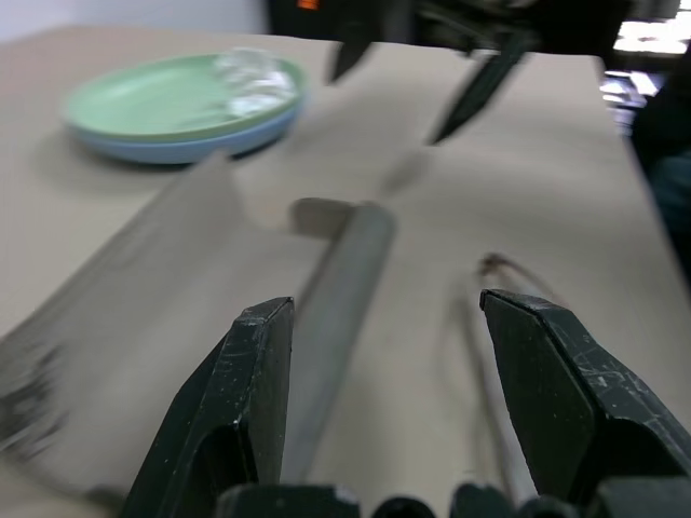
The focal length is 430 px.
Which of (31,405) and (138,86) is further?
(138,86)

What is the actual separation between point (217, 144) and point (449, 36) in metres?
0.17

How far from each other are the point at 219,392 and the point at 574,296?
191mm

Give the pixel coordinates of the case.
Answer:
(336, 292)

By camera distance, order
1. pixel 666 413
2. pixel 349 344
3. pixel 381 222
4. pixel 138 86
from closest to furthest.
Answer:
pixel 666 413
pixel 349 344
pixel 381 222
pixel 138 86

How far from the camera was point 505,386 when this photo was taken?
0.299ft

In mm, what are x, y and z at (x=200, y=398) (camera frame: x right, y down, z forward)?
(-22, 21, 65)

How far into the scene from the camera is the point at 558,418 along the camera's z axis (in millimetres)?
69

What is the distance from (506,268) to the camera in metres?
0.22

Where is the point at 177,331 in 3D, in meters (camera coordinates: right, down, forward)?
(-0.071, 0.031, 0.180)

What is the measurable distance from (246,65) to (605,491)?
0.40 m

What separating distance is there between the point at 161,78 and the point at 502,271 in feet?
1.23

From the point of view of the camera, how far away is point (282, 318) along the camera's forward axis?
9.4 cm

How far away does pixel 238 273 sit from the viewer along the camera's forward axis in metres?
0.21

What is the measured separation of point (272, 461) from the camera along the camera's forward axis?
0.07 metres

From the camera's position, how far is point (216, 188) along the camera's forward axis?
0.20 metres

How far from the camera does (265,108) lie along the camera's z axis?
0.31m

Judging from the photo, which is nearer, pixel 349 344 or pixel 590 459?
pixel 590 459
